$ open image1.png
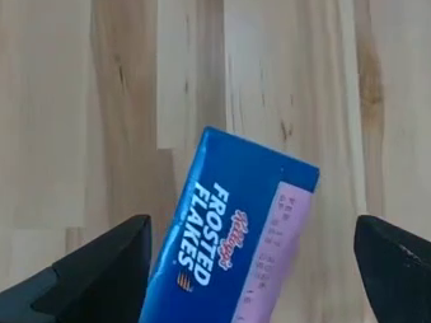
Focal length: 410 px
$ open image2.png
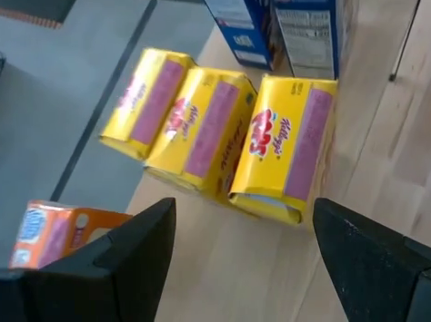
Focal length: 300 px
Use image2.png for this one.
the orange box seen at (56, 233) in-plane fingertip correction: 4.6 inches to the left, then 2.0 inches down
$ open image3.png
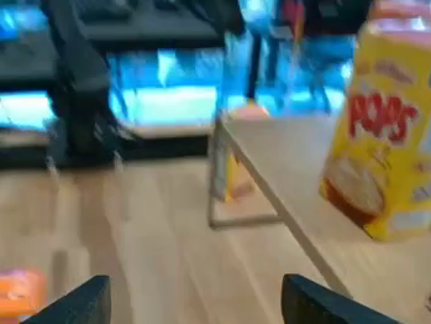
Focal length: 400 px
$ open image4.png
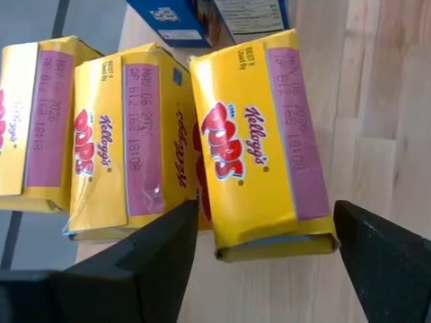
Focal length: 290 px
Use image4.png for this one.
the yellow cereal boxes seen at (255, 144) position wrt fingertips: 0.2 inches to the left, then 1.1 inches up, then 0.1 inches back
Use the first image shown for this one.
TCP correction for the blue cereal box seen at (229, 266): 0.3 inches to the left, then 0.8 inches down
